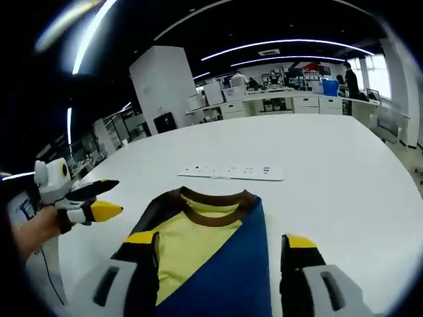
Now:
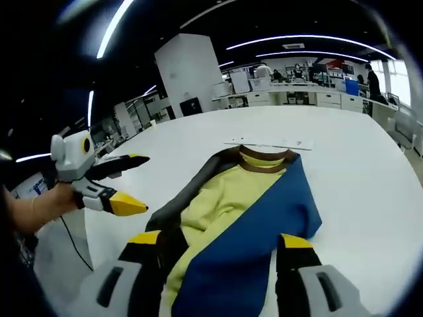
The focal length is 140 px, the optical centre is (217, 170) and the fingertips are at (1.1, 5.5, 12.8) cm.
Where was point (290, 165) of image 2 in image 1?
[247, 216]
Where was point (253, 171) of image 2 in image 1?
[198, 223]
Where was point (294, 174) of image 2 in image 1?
[253, 226]
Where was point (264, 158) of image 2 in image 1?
[214, 203]
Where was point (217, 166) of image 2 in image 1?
[157, 215]
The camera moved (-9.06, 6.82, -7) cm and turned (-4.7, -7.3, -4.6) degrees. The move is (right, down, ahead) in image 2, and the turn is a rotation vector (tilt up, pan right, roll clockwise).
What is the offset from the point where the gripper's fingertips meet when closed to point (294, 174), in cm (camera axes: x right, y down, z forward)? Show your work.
Match in image 1: (253, 226)
Lens distortion: too large to triangulate
Estimated depth ≈ 23.6 cm
Right of the camera ≈ 14.5 cm
Down from the camera ≈ 0.7 cm
From the fingertips = (right, down, depth) − fingertips = (14.5, 0.7, 23.6) − (1.1, 5.5, 12.8) = (13.4, -4.8, 10.8) cm
Would closing now pinch that exact spot? no
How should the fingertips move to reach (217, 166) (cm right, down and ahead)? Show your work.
Match in image 1: (157, 215)
Lens distortion: too large to triangulate
Estimated depth ≈ 33.0 cm
Right of the camera = (x − centre x) × depth ÷ focal length = (217 − 217) × 33.0 ÷ 140 = 0.0 cm
Down from the camera = (y − centre y) × depth ÷ focal length = (166 − 170) × 33.0 ÷ 140 = -0.9 cm
From the fingertips = (right, down, depth) − fingertips = (0.0, -0.9, 33.0) − (1.1, 5.5, 12.8) = (-1.1, -6.4, 20.2) cm
Would closing now pinch that exact spot? no
